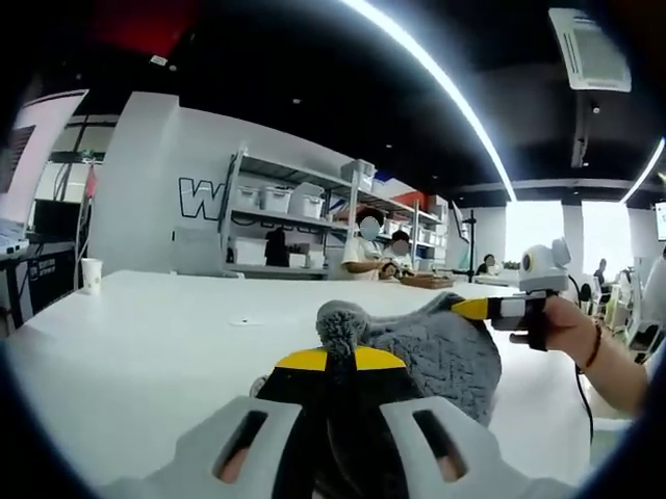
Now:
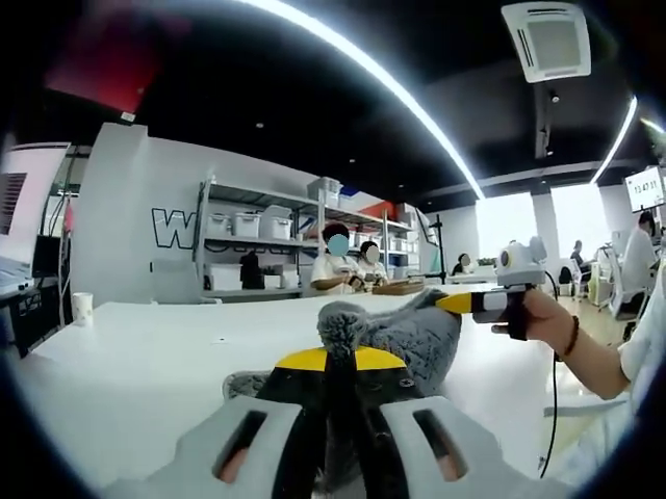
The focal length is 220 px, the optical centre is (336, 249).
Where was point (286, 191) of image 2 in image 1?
[320, 170]
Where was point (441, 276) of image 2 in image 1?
[469, 273]
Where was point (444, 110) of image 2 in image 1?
[486, 105]
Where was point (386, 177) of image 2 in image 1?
[421, 166]
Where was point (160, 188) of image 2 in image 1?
[189, 158]
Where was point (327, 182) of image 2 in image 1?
[362, 165]
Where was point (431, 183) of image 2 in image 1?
[465, 178]
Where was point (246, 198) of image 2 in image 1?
[277, 173]
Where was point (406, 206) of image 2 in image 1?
[438, 198]
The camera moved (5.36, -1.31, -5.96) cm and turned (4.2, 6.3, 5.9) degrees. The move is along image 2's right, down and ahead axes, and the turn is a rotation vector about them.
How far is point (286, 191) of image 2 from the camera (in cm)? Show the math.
Match in image 1: (320, 170)
Lens distortion: small
With the camera's turn undone = (320, 170) rotated by (-4.2, -6.3, -5.9) degrees = (289, 190)
Shift in x = 289 - 286 = 3 px, too small to triangulate
Estimated depth: about 328.4 cm
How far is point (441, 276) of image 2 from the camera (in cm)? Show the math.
Match in image 1: (469, 273)
Lens distortion: too large to triangulate
Estimated depth: about 211.5 cm
